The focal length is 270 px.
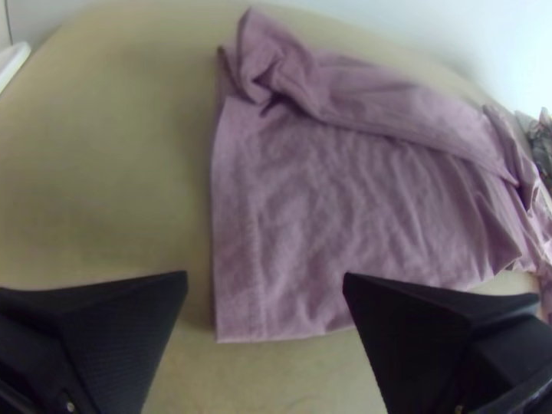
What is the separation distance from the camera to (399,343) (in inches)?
2.51

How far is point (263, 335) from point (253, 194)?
82 mm

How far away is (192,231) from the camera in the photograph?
0.461ft

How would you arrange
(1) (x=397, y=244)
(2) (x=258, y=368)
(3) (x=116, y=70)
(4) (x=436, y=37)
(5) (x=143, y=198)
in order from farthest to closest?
(4) (x=436, y=37) > (3) (x=116, y=70) > (1) (x=397, y=244) > (5) (x=143, y=198) > (2) (x=258, y=368)

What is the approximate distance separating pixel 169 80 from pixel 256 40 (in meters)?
0.09

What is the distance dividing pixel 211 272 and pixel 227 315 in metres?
0.02

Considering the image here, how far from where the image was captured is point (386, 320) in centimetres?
7.2

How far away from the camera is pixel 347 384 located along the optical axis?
11.9 centimetres

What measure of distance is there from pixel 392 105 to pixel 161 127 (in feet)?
0.70

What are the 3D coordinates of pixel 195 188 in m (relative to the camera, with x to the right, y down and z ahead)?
(-0.048, -0.011, 0.153)

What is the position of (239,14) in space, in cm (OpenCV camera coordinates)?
(-4.6, -26.5, 29.0)

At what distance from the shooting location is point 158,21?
0.25 meters

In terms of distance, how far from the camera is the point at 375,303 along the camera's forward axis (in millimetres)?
79

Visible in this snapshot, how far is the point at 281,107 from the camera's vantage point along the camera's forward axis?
19.5 centimetres

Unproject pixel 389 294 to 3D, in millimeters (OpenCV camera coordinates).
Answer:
(35, 26, 72)

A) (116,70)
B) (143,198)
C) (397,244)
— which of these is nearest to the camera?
(143,198)

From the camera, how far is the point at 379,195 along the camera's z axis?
18.4 cm

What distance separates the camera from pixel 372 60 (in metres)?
0.30

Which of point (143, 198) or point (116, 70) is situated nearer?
point (143, 198)

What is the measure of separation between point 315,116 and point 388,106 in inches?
3.45

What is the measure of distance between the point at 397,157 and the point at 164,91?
20.2 cm

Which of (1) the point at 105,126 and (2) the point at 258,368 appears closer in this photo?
(2) the point at 258,368

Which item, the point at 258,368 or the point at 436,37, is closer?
the point at 258,368
